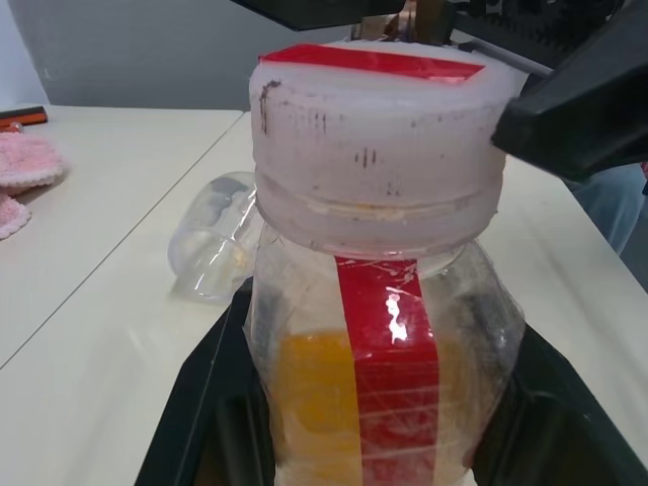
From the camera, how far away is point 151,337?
237 mm

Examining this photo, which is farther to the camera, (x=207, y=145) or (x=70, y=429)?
(x=207, y=145)

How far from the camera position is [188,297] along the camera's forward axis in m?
0.266

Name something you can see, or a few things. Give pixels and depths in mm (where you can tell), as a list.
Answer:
- clear colourless stemmed wine glass (208,243)
- translucent orange-yellow drink (319,400): 60 mm

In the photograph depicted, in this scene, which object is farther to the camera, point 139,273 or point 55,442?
point 139,273

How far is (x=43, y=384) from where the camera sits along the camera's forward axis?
0.212m

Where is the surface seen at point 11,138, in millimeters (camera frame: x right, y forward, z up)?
(-311, 388, 107)

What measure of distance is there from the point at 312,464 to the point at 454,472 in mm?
24

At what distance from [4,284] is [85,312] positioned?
78 millimetres

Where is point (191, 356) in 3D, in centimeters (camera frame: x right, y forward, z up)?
(-2.2, 6.6, -1.8)

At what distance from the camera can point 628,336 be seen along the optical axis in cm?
23.0

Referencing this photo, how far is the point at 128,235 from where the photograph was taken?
330 mm

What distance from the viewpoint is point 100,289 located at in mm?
273

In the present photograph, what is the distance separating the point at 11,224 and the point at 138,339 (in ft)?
0.655

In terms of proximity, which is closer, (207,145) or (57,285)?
(57,285)

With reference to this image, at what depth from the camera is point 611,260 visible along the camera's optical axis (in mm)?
288

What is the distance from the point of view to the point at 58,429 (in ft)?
0.628

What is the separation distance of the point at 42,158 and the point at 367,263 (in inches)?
17.81
